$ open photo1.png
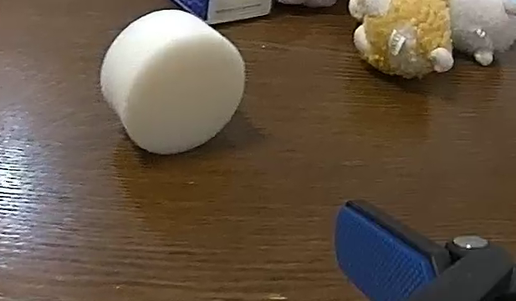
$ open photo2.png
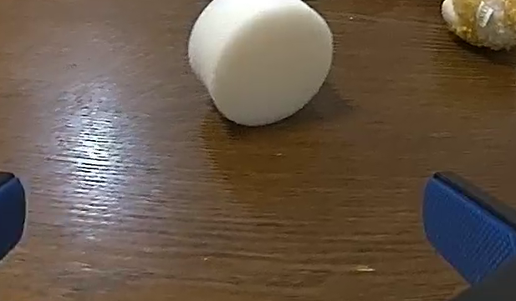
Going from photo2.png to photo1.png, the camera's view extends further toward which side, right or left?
Right
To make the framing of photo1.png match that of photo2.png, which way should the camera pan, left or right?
Left
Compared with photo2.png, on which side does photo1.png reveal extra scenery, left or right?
Right
